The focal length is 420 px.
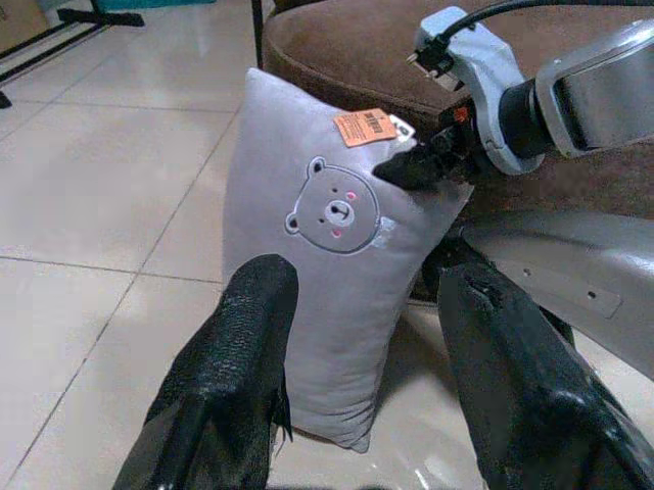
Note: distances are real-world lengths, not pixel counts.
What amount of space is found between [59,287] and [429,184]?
2.289ft

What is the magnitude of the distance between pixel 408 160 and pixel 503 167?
0.256 feet

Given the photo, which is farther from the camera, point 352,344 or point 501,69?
point 352,344

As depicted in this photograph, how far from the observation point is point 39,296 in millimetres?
727

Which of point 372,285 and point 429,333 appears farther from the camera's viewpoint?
point 429,333

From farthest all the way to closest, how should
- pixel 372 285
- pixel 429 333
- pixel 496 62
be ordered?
pixel 429 333
pixel 372 285
pixel 496 62

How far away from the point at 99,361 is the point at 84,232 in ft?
1.005

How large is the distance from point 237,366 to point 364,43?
464 millimetres

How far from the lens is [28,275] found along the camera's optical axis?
759mm

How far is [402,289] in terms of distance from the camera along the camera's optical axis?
40.9cm

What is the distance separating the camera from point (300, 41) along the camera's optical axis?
0.508m

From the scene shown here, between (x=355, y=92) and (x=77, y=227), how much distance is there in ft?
2.203

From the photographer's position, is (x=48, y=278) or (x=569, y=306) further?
(x=48, y=278)

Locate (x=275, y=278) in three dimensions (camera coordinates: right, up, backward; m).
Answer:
(-0.012, -0.007, -0.084)

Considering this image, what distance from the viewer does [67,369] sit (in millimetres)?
633

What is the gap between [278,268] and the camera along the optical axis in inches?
3.47

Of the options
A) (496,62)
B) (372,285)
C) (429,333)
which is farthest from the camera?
(429,333)

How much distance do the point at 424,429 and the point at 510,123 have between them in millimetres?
445

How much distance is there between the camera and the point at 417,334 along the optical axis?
26.23 inches

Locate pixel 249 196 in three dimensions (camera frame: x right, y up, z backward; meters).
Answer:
(-0.086, 0.049, -0.435)

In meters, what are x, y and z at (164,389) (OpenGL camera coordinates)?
(-0.025, -0.022, -0.062)

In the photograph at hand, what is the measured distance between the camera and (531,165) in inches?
11.32

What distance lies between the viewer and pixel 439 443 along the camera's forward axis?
0.555 meters
